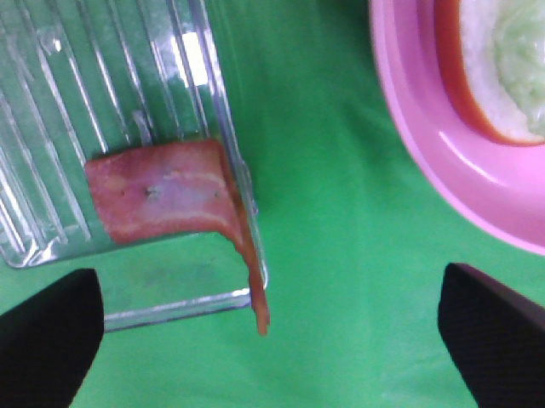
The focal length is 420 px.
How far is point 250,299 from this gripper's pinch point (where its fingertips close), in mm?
77

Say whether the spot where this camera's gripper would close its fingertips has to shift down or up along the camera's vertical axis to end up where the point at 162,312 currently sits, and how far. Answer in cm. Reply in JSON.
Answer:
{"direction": "down", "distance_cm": 3.3}

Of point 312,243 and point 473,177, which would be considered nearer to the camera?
point 473,177

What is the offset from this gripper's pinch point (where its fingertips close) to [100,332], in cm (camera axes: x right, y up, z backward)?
(-4.8, -1.0, 0.2)

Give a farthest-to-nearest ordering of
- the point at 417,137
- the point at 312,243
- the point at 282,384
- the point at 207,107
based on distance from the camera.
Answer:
the point at 282,384
the point at 312,243
the point at 207,107
the point at 417,137

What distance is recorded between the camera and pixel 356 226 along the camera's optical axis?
19.9 cm

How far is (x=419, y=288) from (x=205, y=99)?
0.140 metres

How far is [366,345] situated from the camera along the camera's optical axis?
22.5 cm

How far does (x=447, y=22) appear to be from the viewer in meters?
0.149

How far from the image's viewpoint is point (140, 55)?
167 mm

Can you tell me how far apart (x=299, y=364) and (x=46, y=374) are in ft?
0.528

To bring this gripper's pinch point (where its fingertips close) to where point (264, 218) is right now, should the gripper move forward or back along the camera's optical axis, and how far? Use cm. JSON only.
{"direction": "forward", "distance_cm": 7.5}

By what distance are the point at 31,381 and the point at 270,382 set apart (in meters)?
0.169

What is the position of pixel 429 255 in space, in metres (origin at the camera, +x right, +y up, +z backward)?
(0.077, -0.034, -0.206)

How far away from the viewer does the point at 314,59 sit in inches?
6.68

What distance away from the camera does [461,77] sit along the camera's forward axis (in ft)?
0.503

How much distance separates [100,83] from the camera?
6.74 inches

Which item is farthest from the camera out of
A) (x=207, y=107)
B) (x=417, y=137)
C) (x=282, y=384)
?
(x=282, y=384)

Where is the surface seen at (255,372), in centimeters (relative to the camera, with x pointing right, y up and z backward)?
(-0.8, -10.2, -23.0)

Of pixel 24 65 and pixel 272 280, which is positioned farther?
pixel 272 280

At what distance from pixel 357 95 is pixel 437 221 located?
0.238 ft

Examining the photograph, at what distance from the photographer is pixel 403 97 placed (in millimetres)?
153

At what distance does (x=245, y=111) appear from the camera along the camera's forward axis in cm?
17.7

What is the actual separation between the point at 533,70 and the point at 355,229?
0.095 metres

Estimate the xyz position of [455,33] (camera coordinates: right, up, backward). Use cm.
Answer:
(6.4, 5.3, -14.8)

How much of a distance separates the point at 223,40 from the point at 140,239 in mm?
97
